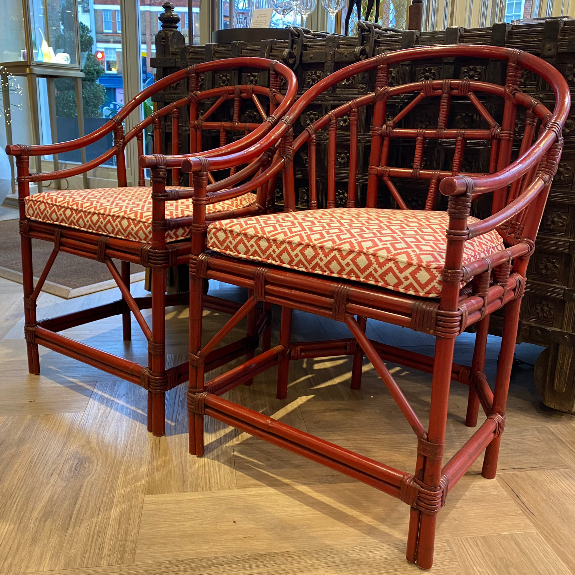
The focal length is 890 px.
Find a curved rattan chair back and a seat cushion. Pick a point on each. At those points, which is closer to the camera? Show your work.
Curved rattan chair back: at (424, 134), depth ≈ 193.0 cm
Seat cushion: at (352, 244), depth ≈ 152.6 cm
Comparison: 152.6 < 193.0
Closer to the camera: seat cushion
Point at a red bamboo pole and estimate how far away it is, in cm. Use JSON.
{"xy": [386, 377], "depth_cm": 151.1}
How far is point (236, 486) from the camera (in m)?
1.74
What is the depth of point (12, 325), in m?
2.57
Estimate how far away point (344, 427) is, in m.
1.97
